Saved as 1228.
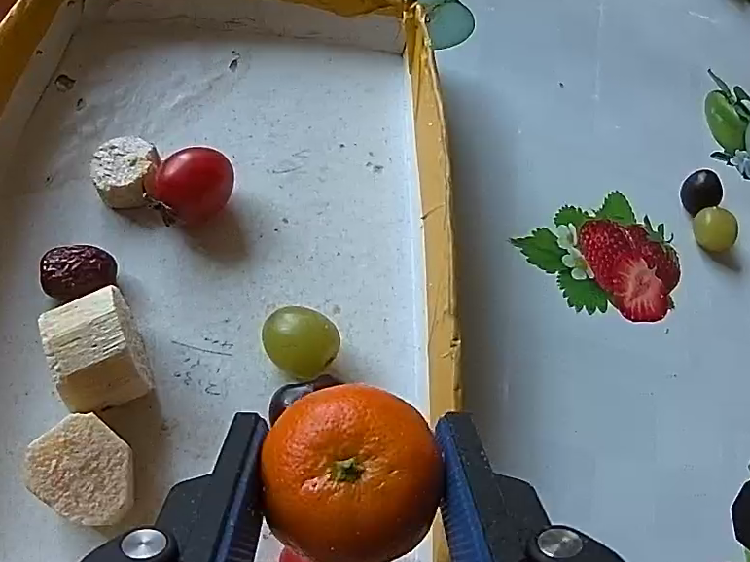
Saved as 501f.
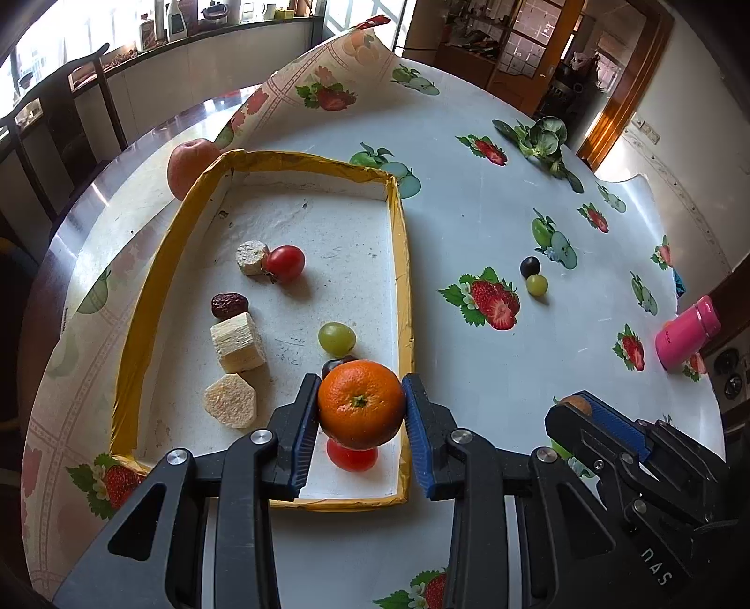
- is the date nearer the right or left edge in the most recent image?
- Left.
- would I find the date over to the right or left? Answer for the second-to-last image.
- Left.
